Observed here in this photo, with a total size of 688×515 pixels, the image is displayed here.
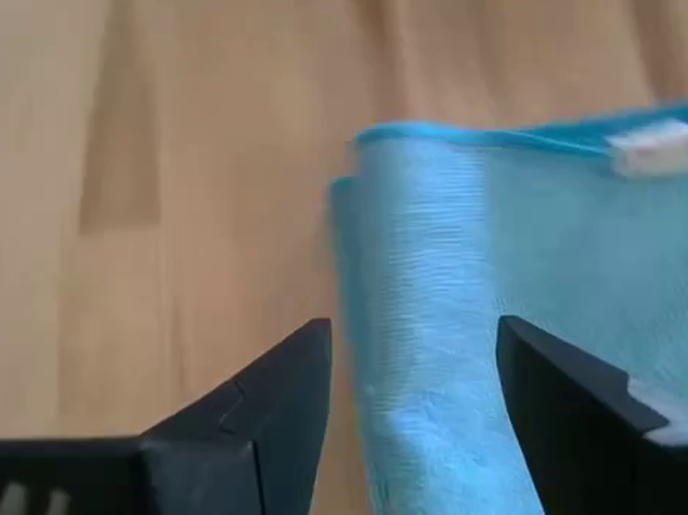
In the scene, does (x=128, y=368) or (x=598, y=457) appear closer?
(x=598, y=457)

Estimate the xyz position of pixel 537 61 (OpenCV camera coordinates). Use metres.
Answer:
(0.072, -0.073, 0.175)

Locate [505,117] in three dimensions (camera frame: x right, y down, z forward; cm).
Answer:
(5.9, -5.1, 17.2)

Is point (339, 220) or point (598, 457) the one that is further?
point (339, 220)

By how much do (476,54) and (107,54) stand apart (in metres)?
0.144

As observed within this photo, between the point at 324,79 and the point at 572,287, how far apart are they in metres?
0.117

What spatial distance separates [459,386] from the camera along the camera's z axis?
0.151 meters

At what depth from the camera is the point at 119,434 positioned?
0.532 ft

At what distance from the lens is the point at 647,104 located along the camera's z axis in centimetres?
16.7

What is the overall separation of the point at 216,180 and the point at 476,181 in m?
0.094

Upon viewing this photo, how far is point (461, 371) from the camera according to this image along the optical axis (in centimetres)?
15.2

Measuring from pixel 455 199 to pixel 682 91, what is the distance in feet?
0.306

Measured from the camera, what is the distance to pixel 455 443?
0.482 ft

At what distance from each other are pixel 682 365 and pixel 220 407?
0.150 meters

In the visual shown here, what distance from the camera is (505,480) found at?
0.145 meters

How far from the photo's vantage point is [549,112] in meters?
0.171

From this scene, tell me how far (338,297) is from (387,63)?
9.1cm

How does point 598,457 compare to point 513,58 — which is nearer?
point 598,457

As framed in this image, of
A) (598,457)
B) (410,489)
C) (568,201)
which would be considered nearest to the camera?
(598,457)

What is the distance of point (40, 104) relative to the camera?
0.193m

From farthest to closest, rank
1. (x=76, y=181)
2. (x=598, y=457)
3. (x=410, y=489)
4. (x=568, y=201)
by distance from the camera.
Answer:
(x=76, y=181), (x=568, y=201), (x=410, y=489), (x=598, y=457)

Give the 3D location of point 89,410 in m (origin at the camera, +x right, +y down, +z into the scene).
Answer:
(-0.085, 0.051, 0.165)

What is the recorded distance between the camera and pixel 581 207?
162 mm
